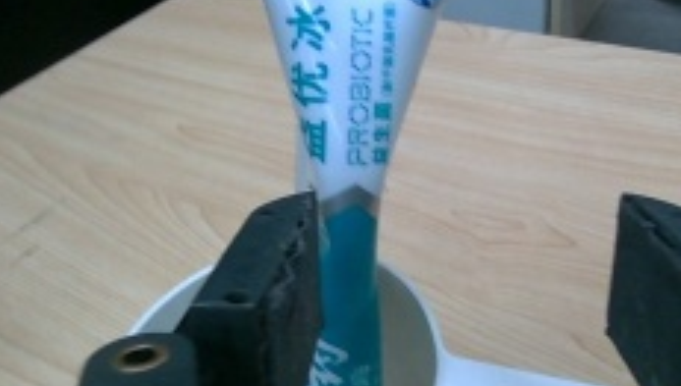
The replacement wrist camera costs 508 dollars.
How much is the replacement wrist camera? The replacement wrist camera costs 508 dollars.
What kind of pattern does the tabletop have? A light wood grain.
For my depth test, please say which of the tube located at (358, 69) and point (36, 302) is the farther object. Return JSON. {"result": "point (36, 302)"}
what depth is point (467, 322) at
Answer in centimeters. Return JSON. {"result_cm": 25.9}
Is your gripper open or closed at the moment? It's open.
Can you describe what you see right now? I see a white and teal tube standing in a white cup on a wooden table, with my black gripper jaws in front.
